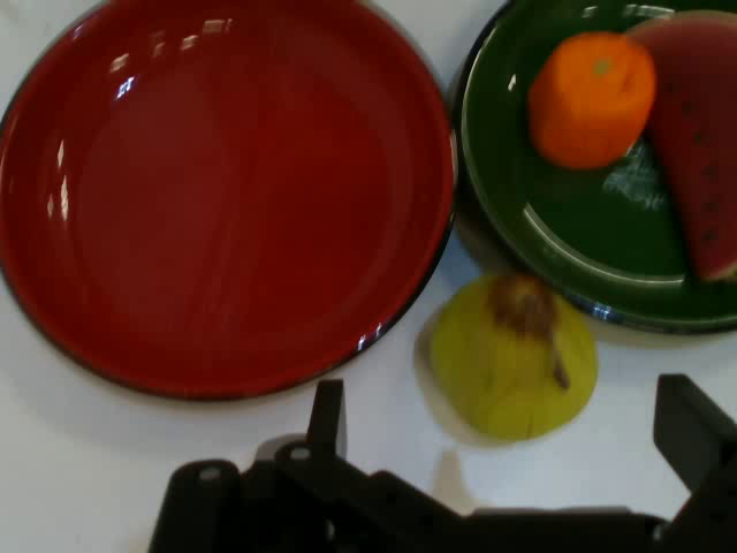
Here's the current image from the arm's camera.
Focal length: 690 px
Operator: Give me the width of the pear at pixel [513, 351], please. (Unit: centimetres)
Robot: Around 7.2 cm.
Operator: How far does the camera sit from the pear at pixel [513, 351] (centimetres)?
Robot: Around 29.2 cm.
